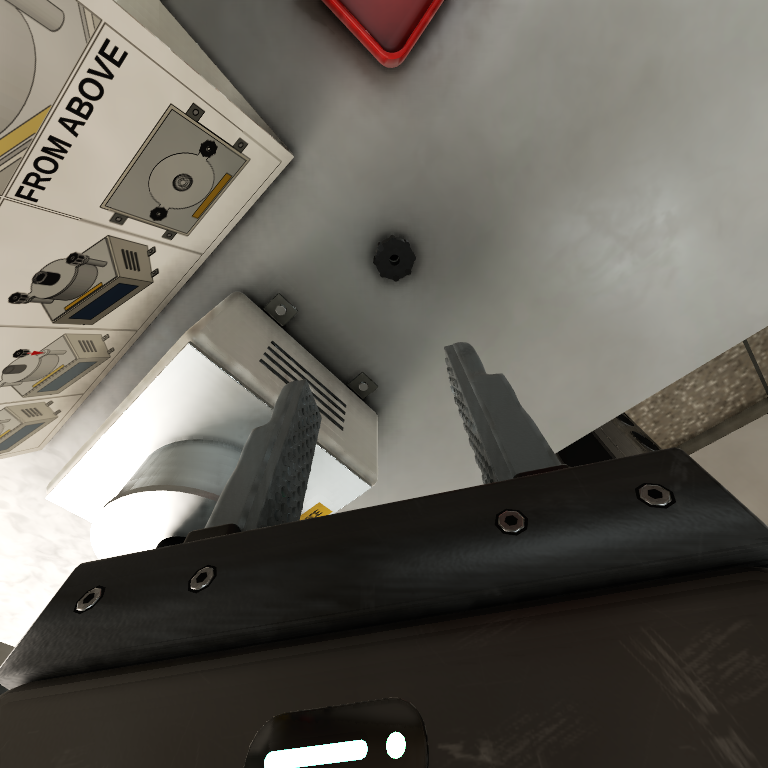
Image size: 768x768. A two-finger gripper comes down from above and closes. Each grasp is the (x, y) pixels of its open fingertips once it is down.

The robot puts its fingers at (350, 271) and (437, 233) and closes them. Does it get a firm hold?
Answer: Yes

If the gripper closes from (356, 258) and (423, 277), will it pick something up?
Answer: Yes

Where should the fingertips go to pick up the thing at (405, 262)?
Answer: [[362, 263], [426, 248]]

